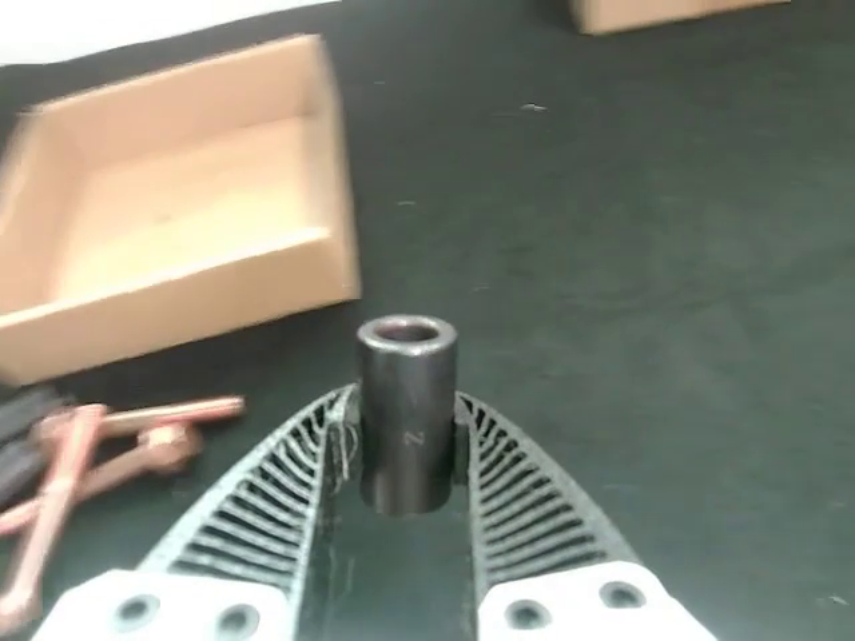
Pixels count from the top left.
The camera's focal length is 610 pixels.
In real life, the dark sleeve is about 1.6 in long.
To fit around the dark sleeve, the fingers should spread 0.7 in.
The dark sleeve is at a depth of 4.4 in.
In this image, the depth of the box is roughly 13.1 in.
